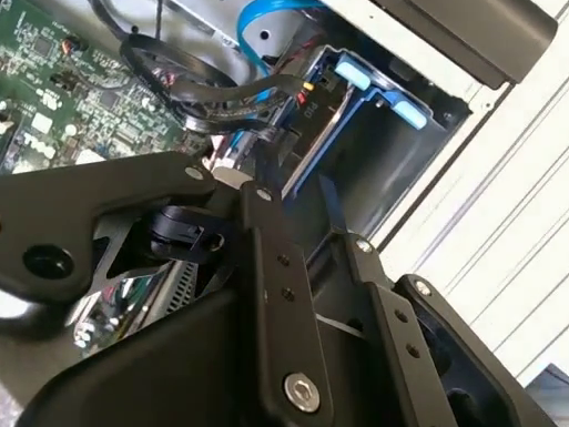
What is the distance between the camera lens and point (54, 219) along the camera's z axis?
7.7cm

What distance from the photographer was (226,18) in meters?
0.234

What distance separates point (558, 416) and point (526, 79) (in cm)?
46.5

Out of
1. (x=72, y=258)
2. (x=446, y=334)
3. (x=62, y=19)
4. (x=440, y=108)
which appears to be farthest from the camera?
(x=62, y=19)

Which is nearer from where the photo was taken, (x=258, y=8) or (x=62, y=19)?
(x=258, y=8)

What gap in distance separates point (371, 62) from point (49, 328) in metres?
0.170

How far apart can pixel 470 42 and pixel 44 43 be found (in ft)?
0.967

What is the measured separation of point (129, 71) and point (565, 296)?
1.376ft

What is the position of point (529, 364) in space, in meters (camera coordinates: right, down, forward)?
(0.236, 0.145, 0.432)

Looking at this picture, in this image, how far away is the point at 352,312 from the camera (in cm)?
10.3

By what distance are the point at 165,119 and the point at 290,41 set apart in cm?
13.4

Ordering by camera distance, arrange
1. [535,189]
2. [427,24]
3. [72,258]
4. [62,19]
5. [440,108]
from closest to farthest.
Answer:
1. [72,258]
2. [427,24]
3. [440,108]
4. [62,19]
5. [535,189]

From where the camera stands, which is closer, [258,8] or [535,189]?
[258,8]

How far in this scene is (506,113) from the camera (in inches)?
13.64

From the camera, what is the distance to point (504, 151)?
35.7cm

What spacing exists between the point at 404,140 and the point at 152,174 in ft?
0.571

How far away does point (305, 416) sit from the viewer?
6.4 centimetres

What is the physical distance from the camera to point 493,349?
1.394ft

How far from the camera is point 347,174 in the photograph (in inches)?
12.37

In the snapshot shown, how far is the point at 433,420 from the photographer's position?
0.073 m

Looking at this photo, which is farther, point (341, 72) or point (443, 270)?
point (443, 270)

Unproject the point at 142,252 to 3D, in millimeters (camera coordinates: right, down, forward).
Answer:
(-34, 9, 104)

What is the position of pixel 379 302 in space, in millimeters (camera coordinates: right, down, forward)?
(21, 19, 97)
